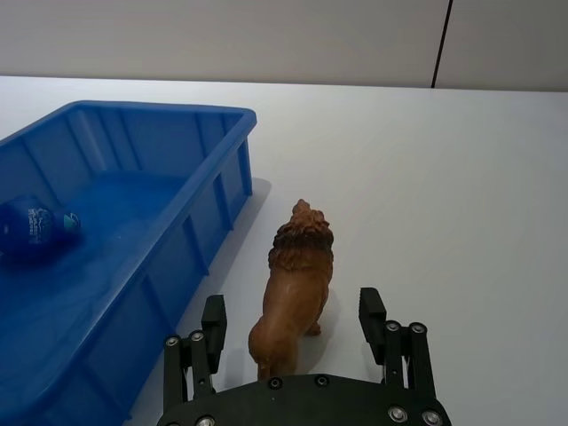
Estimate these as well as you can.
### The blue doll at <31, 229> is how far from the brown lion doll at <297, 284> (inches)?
It comes to 7.5 inches.

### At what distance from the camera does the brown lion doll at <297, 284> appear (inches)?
Depth: 6.6 inches.

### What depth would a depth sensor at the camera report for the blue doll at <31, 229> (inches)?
Maybe 9.2 inches.

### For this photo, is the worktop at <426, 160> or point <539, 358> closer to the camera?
Closer: point <539, 358>

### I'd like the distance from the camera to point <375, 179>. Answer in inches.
About 12.6 inches from the camera.

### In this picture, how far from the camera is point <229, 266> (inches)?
Maybe 9.7 inches.

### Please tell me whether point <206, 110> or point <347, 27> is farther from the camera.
Point <347, 27> is more distant.

